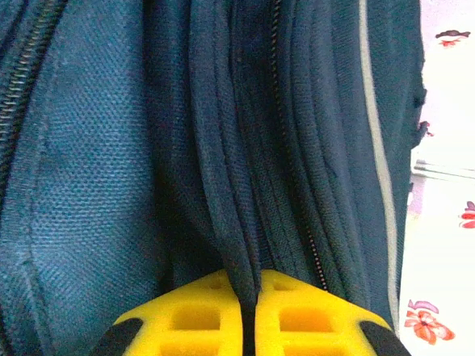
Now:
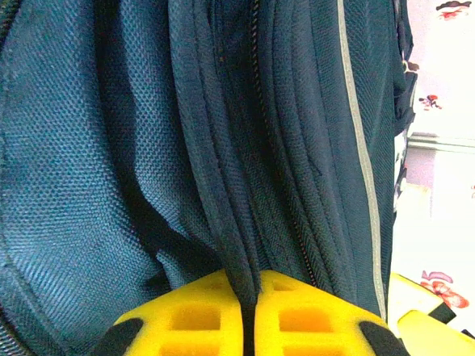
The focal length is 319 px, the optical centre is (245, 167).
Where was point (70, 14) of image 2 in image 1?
moved
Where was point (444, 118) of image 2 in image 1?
[436, 145]
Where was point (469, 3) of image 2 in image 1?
[468, 33]
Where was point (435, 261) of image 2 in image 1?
[421, 289]
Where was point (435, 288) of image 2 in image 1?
[420, 318]
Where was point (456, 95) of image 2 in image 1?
[449, 124]
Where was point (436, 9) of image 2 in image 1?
[436, 37]
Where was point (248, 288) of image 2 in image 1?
on the gripper
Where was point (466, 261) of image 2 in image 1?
[452, 291]
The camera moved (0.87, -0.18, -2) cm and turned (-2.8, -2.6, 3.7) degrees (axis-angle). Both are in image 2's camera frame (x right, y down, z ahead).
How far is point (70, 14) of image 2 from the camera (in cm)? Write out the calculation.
Same point in image 1: it moved, so can't triangulate
Depth: about 5.5 cm
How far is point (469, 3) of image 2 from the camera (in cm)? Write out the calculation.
Same point in image 1: (468, 33)
Lens distortion: small
With the camera's turn undone = (468, 33) rotated by (2.8, 2.6, -3.7) degrees = (486, -6)
Disparity in x = 486 - 469 = 17 px
Pixels from centre = 486 - 245 = 241 px
Depth = (focal length * move right - pixels from centre * move ahead) / disparity = (319 * 0.87 - 241 * (-2)) / 17 = (277.53 - (-482)) / 17 = 759.53 / 17 = 44.7 cm
